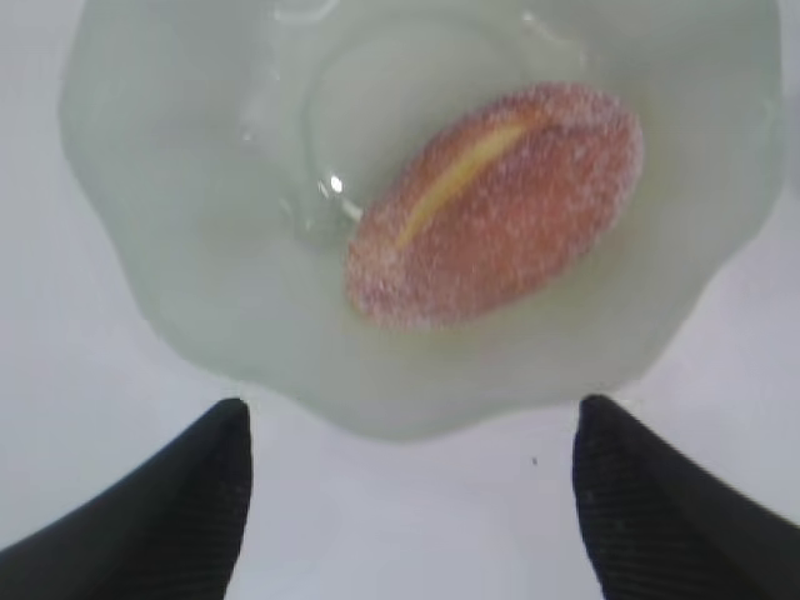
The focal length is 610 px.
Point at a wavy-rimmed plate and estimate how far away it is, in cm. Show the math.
Position in the image: (188, 250)
Opposite edges: (101, 220), (764, 220)
Size in the image = 764 - 101 = 663 px
Physical size ≈ 25.8 cm
Distance from the camera = focal length · physical size / size in the image = 610 · 25.8 / 663 = 23.7 cm
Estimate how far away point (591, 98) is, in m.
0.202
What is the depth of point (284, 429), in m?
0.246
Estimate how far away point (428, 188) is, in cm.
18.7
